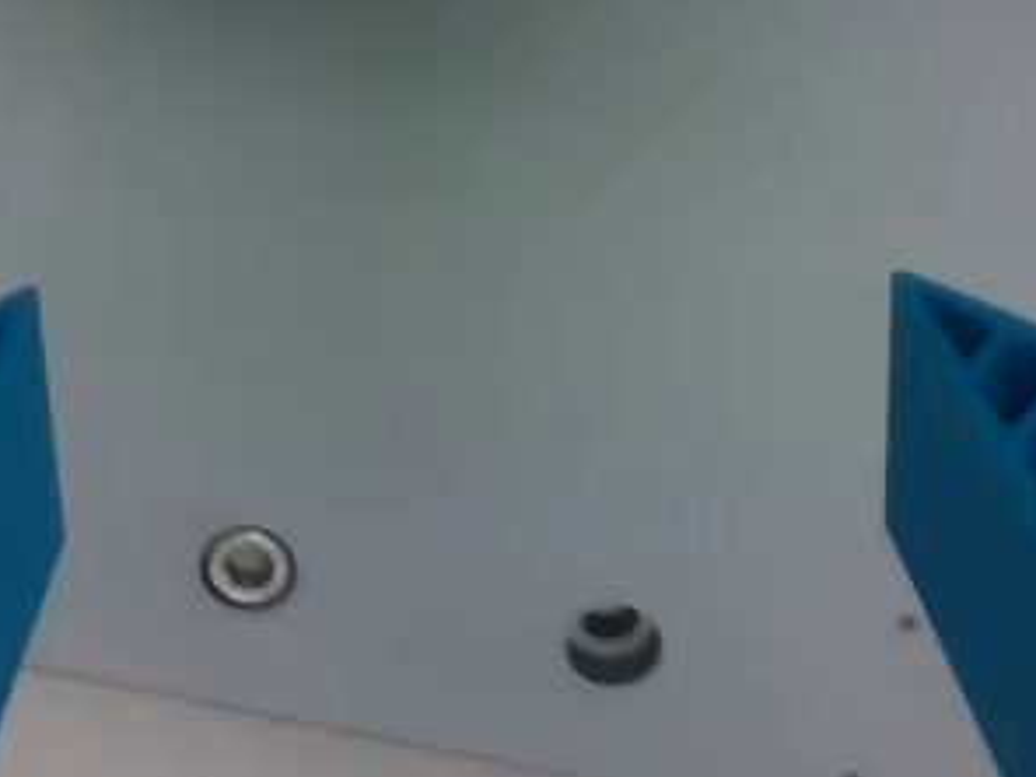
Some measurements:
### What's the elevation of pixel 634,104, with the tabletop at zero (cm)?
0.0cm.

